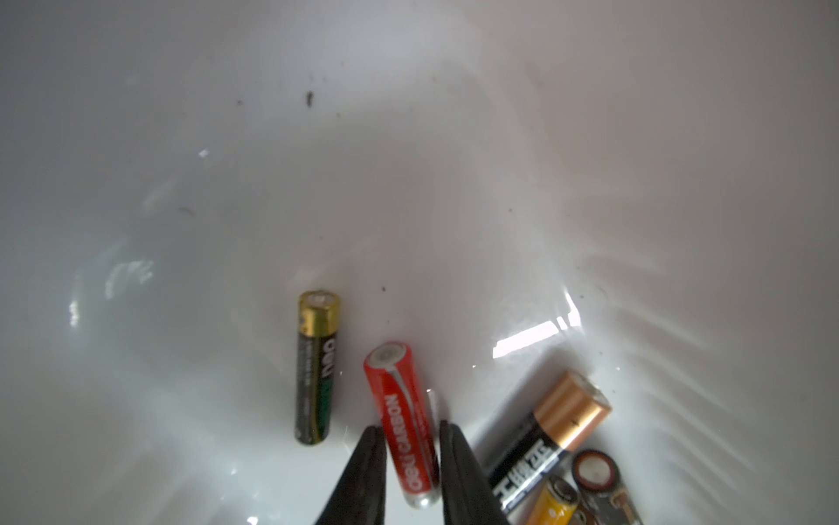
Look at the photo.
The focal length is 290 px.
Input: Give the straight-line distance between the red battery at (399, 408) and the tool tip. In millimetres, please. Digits only.
Output: 19
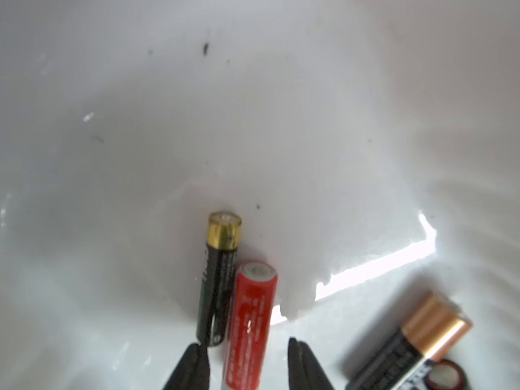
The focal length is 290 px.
Input: Give the straight-line distance between the red battery at (249, 332) and the tool tip. In millimetres, please. Digits only.
Output: 8
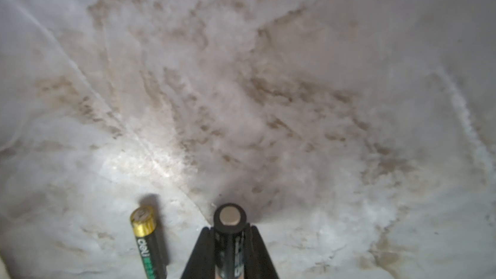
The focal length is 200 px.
Input: Give the straight-line distance between the black-and-copper battery at (228, 255) and the tool tip. In millimetres, please. Digits only.
Output: 12
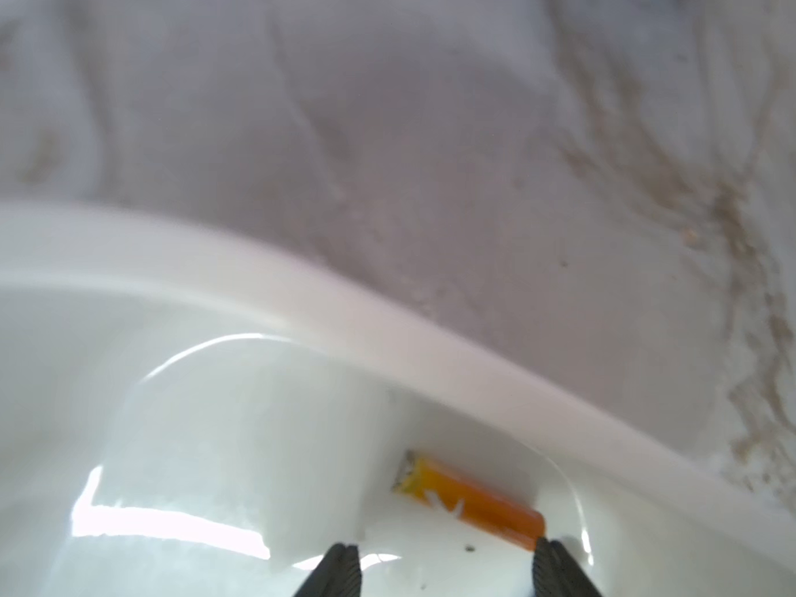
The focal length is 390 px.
Input: Give the straight-line distance between the orange battery at (470, 504) and the tool tip. In millimetres, please. Digits only.
Output: 14
